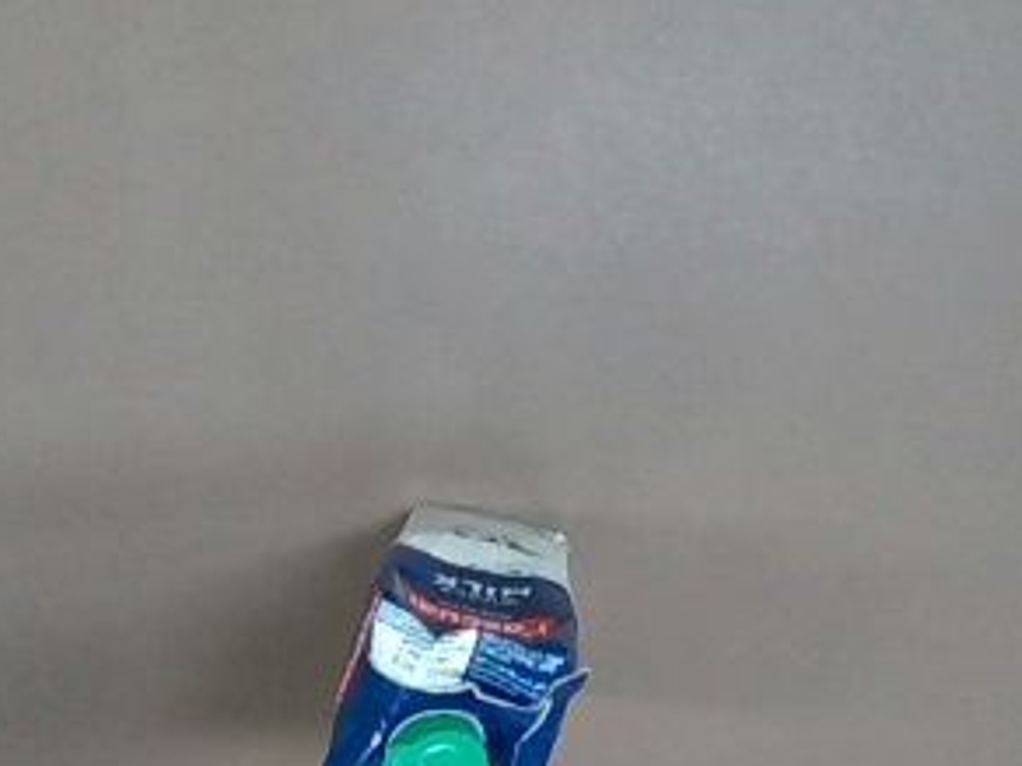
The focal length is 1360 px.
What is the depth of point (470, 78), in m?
0.602
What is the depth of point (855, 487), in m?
0.623
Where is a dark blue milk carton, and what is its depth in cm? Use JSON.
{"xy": [463, 680], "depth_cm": 42.4}
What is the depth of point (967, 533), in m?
0.626
